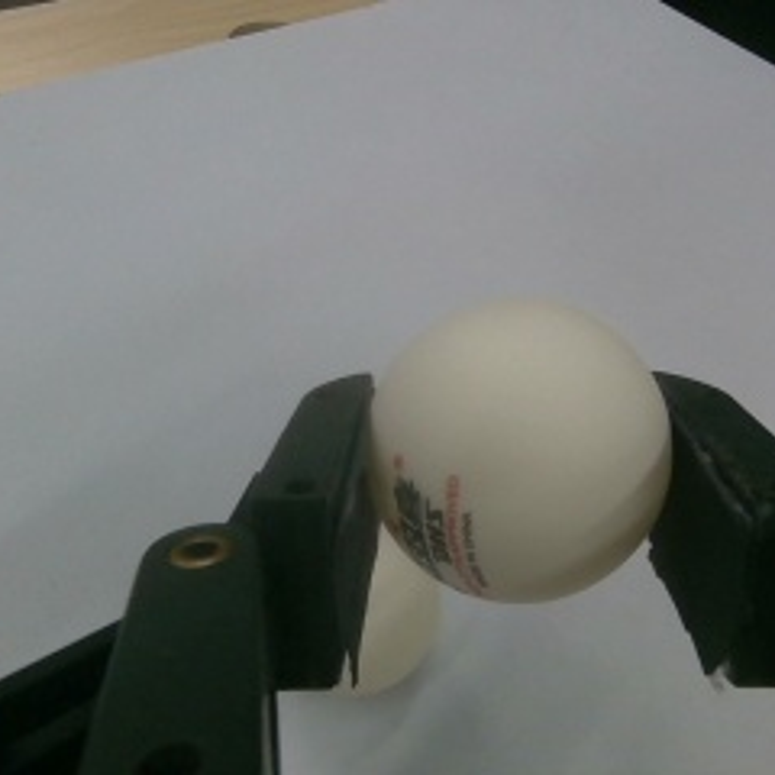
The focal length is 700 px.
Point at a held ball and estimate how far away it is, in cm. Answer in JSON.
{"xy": [521, 447], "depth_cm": 6.5}
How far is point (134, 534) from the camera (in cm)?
18.1
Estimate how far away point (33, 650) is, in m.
0.160
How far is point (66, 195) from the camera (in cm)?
25.1
